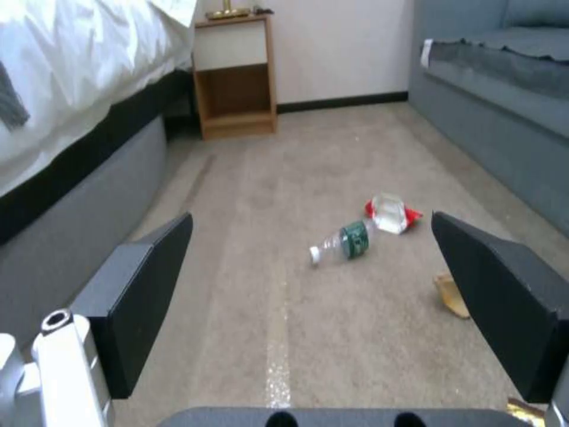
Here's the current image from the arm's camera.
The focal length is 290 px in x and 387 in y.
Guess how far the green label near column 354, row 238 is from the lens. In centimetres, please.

About 72.1 cm.

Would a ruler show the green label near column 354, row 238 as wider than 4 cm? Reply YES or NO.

YES.

